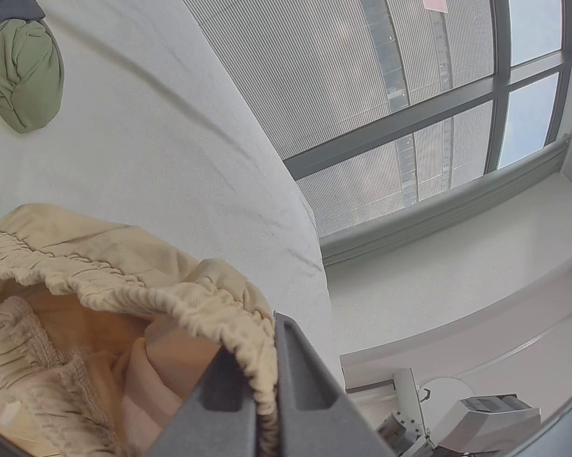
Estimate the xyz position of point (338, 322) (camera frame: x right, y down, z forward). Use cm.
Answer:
(43.9, 79.2, 198.9)

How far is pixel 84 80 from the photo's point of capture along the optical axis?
0.730ft

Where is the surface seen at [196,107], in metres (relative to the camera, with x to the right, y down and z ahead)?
(-0.220, -0.297, 0.525)

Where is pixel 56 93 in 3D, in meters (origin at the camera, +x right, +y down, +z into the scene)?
(-0.246, -0.138, 0.165)

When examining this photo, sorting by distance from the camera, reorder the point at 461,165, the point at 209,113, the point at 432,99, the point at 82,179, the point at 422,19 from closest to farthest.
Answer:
the point at 82,179
the point at 209,113
the point at 422,19
the point at 432,99
the point at 461,165

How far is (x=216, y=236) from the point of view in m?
0.460

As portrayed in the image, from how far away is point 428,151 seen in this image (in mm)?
1498

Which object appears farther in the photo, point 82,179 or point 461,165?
point 461,165

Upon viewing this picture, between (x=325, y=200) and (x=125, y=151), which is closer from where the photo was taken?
(x=125, y=151)

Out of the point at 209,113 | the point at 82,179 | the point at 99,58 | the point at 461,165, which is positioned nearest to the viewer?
the point at 82,179

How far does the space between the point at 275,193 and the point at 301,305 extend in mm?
431

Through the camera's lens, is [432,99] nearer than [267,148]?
No

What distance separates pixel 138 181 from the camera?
0.980 ft

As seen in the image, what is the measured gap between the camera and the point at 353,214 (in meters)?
1.886

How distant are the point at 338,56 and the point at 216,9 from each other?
65.6 centimetres

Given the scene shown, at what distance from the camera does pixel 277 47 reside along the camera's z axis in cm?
98.5

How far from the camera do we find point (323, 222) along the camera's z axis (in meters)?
1.916

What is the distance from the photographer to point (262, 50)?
98.6cm

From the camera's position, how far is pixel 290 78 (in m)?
1.127

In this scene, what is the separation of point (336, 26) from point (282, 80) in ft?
1.291

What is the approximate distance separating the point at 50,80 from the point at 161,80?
0.295 metres

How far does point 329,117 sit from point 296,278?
1.000 m

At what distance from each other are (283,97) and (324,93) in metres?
0.236
